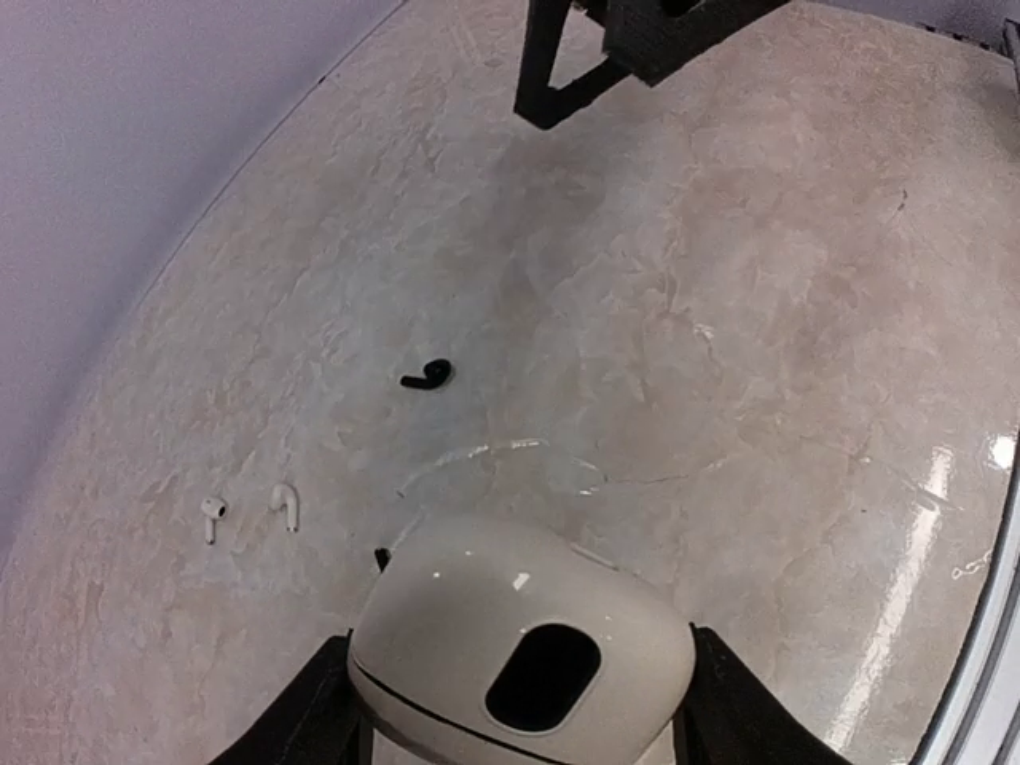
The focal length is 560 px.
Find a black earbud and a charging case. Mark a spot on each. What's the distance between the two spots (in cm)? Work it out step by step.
Black earbud: at (435, 375), depth: about 32.6 cm
Charging case: at (510, 598), depth: about 7.3 cm
Offset in the image plane: about 5.5 cm
Depth offset = 32.6 - 7.3 = 25.3 cm
Distance = sqrt(offset in the image plane^2 + depth offset^2) = sqrt(5.5^2 + 25.3^2) = 25.9 cm
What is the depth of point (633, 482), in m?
0.269
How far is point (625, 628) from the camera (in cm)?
7.3
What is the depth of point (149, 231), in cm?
51.3
